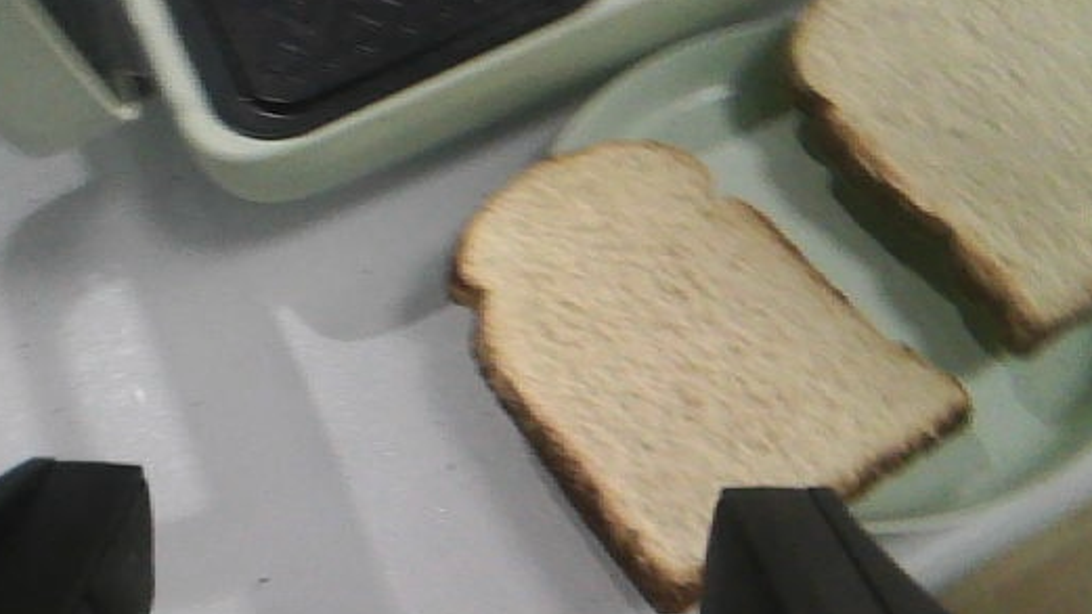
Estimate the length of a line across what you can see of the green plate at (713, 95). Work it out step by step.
Physical size ≈ 17.5 cm
Edges: (674, 48), (1035, 478)
Apparent size = √((1035 - 674)² + (478 - 48)²) = 561 px
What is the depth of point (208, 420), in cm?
33.2
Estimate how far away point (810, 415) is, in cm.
28.3
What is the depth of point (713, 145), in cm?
35.5
